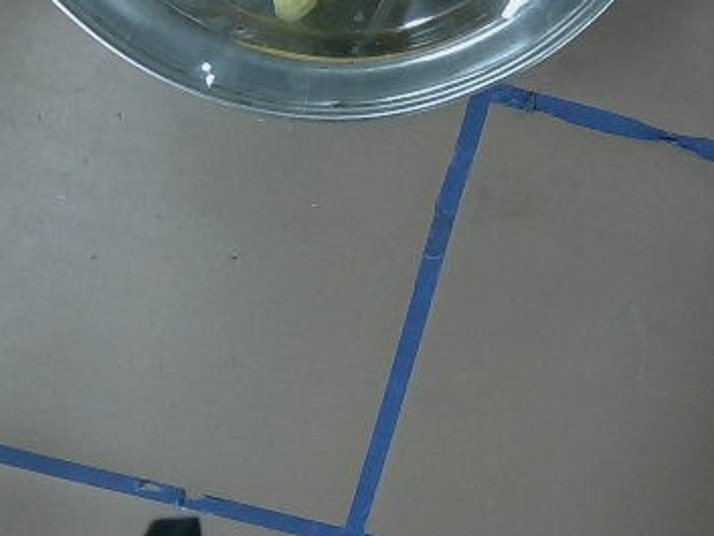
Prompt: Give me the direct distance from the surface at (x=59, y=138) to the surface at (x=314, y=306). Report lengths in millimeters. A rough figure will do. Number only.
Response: 144

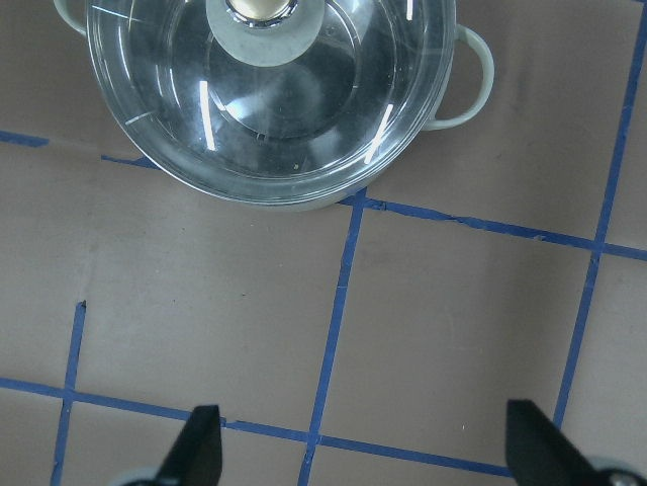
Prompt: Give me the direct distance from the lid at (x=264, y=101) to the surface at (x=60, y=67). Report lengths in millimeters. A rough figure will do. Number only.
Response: 204

